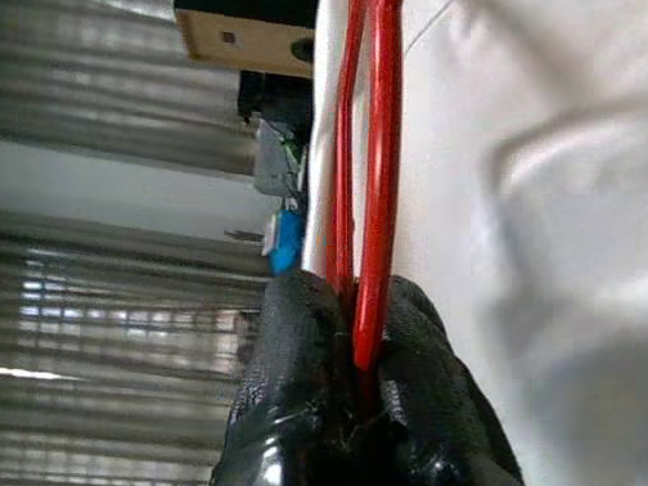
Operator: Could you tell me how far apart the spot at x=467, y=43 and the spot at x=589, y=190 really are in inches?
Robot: In the real scene, the spot at x=467, y=43 and the spot at x=589, y=190 are separated by 4.3 in, point to point.
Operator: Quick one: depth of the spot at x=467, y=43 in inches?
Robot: Measured from the camera, the spot at x=467, y=43 is 9.3 in away.
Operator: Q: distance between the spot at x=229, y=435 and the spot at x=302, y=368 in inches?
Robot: The segment joining the spot at x=229, y=435 and the spot at x=302, y=368 has a length of 0.5 in.
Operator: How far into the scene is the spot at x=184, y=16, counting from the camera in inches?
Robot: Looking through the camera, the spot at x=184, y=16 is about 33.0 in away.
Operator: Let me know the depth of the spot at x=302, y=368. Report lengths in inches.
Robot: The camera is separated from the spot at x=302, y=368 by 2.4 in.
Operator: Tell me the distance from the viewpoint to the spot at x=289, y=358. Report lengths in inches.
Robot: In this image, the depth of the spot at x=289, y=358 is roughly 2.5 in.
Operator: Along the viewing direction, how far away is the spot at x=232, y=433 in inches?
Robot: The spot at x=232, y=433 appears at a camera distance of 2.4 in.
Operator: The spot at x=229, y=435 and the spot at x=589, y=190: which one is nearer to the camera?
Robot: Of the spot at x=229, y=435 and the spot at x=589, y=190, the camera is closer to the spot at x=229, y=435.
